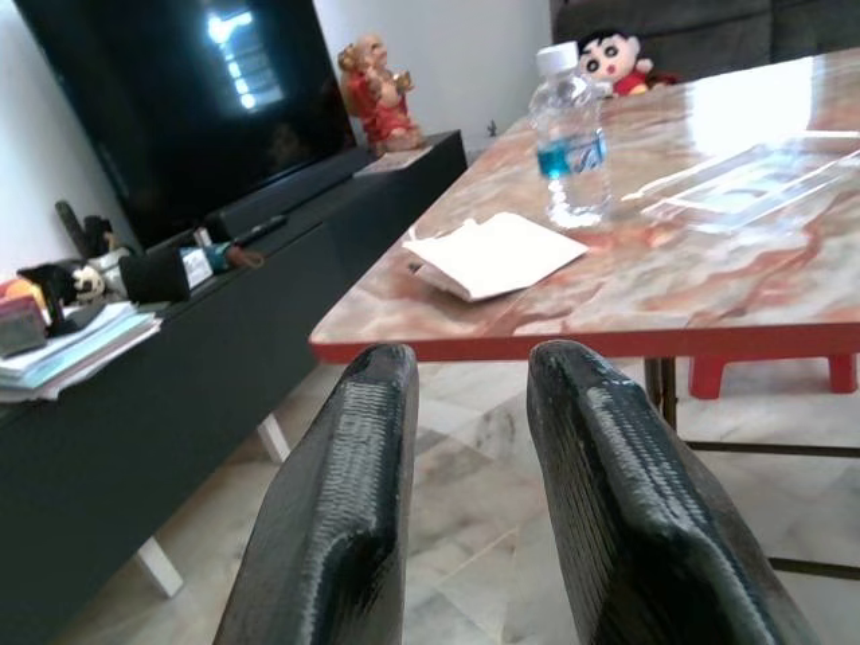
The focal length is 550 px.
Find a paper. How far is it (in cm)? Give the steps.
Pixel: (491, 254)
Edge pixels: (419, 276), (561, 235)
Size in the image = sqrt((561 - 419)**2 + (276 - 235)**2) = 148 px
Actual size ~ 11.2 cm
Depth = focal length * actual size / size in the image = 550 * 11.2 / 148 = 41.6 cm
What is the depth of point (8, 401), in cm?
82.1
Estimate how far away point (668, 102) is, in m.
0.807
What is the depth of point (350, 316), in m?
0.422
